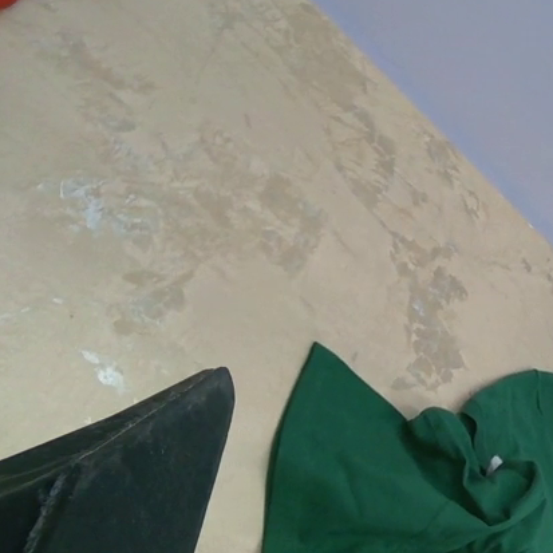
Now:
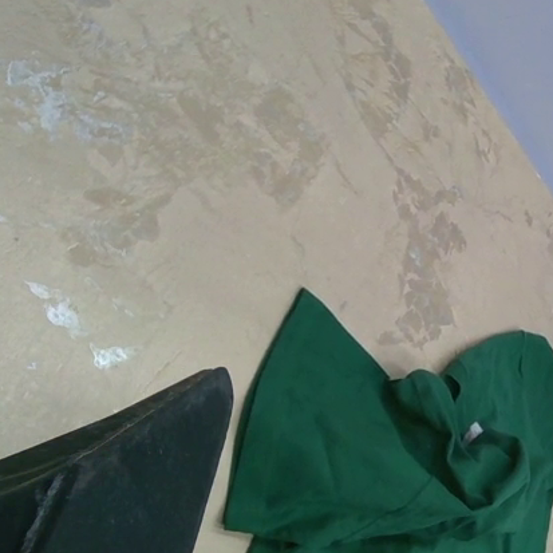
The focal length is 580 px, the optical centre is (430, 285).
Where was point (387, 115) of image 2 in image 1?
[377, 188]
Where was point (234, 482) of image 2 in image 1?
[268, 520]
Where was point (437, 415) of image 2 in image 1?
[450, 445]
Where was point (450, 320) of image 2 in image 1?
[461, 364]
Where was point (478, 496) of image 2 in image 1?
[496, 514]
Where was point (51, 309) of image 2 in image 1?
[101, 372]
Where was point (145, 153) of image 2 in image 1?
[170, 239]
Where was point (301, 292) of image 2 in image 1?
[314, 346]
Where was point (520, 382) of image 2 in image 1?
[540, 419]
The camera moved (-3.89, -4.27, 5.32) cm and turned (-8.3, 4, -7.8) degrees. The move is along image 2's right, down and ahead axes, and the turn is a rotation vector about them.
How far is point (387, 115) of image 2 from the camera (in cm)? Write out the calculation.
In image 1: (377, 188)
Lens distortion: small
With the camera's turn undone = (377, 188) rotated by (8.3, -4, 7.8) degrees = (353, 88)
Parallax in x = 353 - 387 = -34 px
Pixels from centre = 353 - 430 = -77 px
Depth = (focal length * move right - pixels from centre * move ahead) / parallax = (580 * (-3.89) - (-77) * 5.32) / (-34) = (-2256.2 - (-409.64)) / (-34) = -1846.56 / (-34) = 54.3 cm
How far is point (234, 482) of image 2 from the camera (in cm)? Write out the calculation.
In image 1: (268, 520)
Lens distortion: small
With the camera's turn undone = (268, 520) rotated by (8.3, -4, 7.8) degrees = (207, 406)
Parallax in y = 406 - 482 = -76 px
Pixels from centre = 406 - 285 = 121 px
Depth = (focal length * move down - pixels from centre * move ahead) / parallax = (580 * (-4.27) - 121 * 5.32) / (-76) = (-2476.6 - 643.72) / (-76) = -3120.32 / (-76) = 41.1 cm
